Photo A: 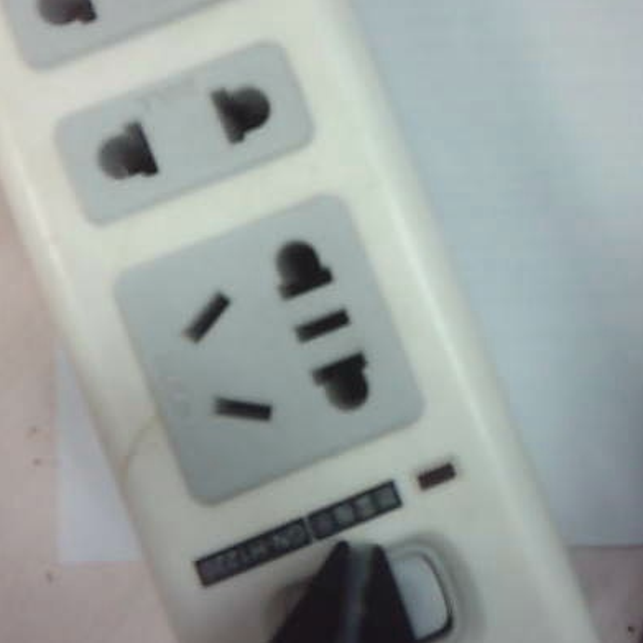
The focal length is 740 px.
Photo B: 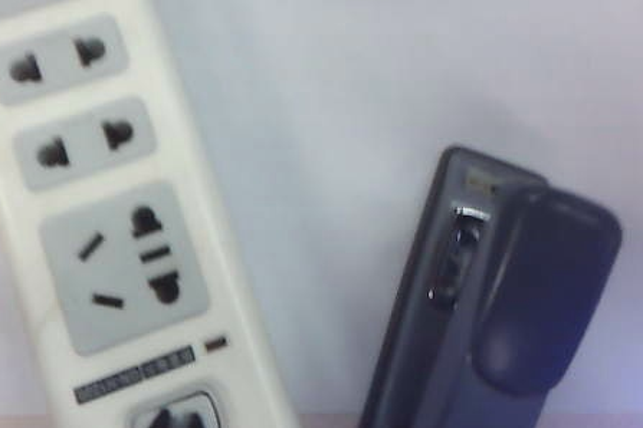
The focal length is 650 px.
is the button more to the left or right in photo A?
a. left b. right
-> b
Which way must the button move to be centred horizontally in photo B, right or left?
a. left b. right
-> b
